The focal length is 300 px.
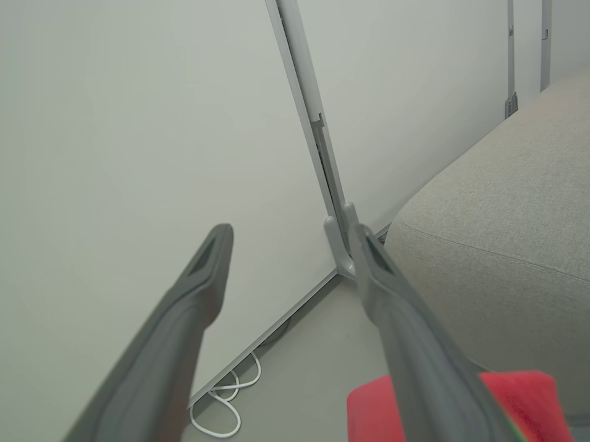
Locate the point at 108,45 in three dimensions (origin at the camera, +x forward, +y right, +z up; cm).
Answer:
(44.2, -28.5, 26.8)

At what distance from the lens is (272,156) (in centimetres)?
66.0

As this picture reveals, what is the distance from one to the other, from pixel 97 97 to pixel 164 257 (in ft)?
0.95

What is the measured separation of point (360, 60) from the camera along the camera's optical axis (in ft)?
2.44

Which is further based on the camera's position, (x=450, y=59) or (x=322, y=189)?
(x=450, y=59)

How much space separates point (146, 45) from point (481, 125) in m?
1.26

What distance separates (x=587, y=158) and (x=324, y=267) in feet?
1.95

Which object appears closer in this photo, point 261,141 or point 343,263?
point 261,141

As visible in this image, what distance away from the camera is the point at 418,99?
0.92 metres

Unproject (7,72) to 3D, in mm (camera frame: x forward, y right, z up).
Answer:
(382, -388, 200)

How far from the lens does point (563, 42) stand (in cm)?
104.5

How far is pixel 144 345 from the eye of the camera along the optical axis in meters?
0.06

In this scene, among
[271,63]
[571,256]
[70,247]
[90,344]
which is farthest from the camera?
[271,63]

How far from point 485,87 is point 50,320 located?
1510 mm

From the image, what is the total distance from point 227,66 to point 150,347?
59.6 centimetres

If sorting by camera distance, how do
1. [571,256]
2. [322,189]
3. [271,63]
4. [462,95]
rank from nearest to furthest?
[571,256]
[271,63]
[322,189]
[462,95]

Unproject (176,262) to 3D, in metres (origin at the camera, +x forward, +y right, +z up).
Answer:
(0.585, -0.228, -0.079)

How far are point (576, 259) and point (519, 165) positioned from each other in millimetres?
224

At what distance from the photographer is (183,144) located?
0.54m

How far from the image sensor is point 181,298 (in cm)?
7.5

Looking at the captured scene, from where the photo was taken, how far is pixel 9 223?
0.42m

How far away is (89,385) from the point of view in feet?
1.76

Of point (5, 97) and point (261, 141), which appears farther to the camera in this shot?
point (261, 141)
